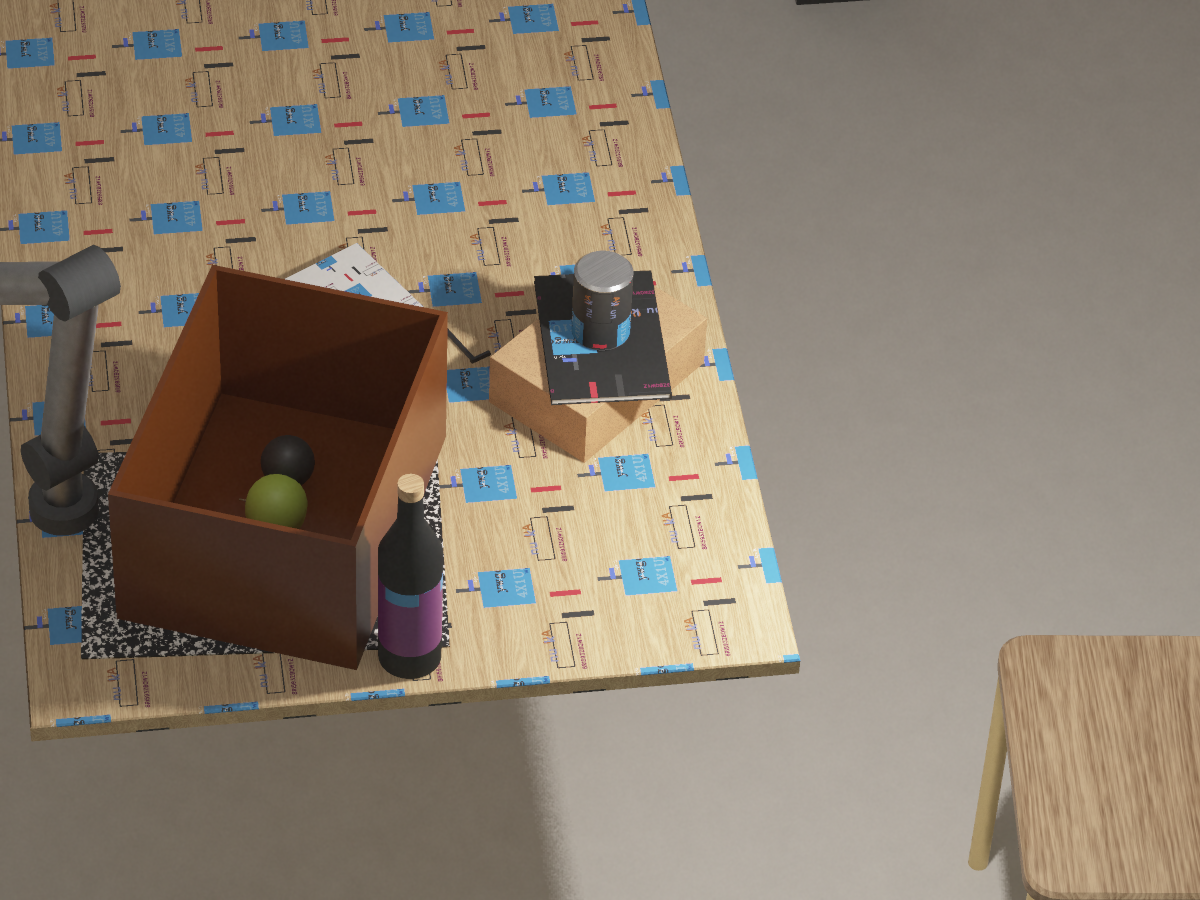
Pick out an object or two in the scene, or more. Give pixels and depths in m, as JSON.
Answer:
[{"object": "can", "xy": [602, 300], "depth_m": 5.175}, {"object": "hex key", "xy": [465, 349], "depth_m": 5.358}]

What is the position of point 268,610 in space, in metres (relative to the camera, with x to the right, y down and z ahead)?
(-0.392, 0.190, 4.948)

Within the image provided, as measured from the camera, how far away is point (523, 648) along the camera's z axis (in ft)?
16.480

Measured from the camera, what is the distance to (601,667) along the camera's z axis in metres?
5.007

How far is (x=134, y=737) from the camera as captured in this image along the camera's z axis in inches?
235.42

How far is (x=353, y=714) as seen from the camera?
237.16 inches

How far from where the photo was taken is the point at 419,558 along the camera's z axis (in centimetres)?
483.9

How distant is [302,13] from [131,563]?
114.3cm

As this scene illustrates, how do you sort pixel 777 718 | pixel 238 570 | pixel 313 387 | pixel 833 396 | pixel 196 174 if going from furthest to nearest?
pixel 833 396 → pixel 777 718 → pixel 196 174 → pixel 313 387 → pixel 238 570

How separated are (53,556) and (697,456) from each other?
2.665 ft

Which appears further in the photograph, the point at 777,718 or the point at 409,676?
the point at 777,718

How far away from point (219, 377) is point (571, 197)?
1.939ft

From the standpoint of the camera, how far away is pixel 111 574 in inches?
199.88

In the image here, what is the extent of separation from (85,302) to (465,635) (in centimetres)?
64.0

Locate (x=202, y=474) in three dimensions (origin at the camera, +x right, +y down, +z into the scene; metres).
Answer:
(-0.493, 0.030, 5.192)

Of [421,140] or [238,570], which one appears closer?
[238,570]

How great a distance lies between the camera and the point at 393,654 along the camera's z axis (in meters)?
4.955

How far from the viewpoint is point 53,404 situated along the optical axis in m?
4.946
